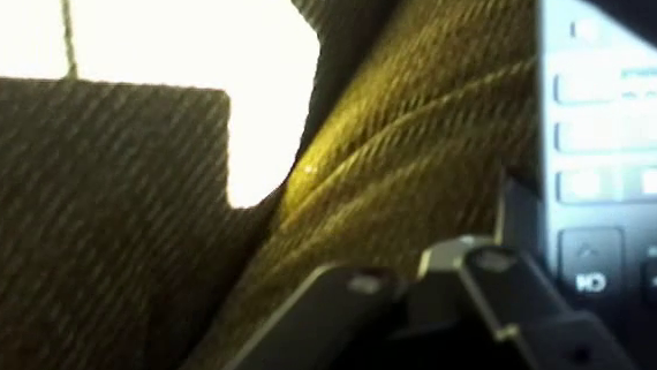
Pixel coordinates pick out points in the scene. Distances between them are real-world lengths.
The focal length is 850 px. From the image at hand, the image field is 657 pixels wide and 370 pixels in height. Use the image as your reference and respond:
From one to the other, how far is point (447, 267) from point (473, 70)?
0.093 metres

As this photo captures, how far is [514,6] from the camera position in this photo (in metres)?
0.221

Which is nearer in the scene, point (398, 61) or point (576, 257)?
point (576, 257)

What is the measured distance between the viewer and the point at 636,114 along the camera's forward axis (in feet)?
0.461

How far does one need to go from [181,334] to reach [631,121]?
0.139 meters

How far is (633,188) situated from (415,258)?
6.3 cm

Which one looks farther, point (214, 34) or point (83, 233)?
point (214, 34)

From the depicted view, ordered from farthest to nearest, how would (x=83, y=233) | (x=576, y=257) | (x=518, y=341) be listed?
(x=83, y=233), (x=576, y=257), (x=518, y=341)

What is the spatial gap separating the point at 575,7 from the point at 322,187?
0.318 feet

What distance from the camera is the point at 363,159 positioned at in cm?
22.0

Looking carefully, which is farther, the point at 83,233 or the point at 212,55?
the point at 212,55

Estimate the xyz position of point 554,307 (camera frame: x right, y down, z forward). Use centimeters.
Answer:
(3.0, 1.6, 10.9)

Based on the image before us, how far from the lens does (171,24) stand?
0.235m

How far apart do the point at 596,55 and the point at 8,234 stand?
138 mm

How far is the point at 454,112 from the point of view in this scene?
0.690ft

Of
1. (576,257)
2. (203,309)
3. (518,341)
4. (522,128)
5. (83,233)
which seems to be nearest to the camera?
(518,341)

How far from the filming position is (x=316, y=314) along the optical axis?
0.376 feet

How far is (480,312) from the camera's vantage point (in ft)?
0.371

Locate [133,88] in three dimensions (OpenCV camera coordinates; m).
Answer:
(-0.048, -0.025, 0.227)

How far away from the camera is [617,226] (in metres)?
0.137

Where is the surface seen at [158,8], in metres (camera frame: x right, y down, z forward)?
(-0.044, -0.047, 0.234)

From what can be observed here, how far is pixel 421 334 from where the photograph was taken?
117 mm

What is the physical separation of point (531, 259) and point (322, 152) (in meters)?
0.128
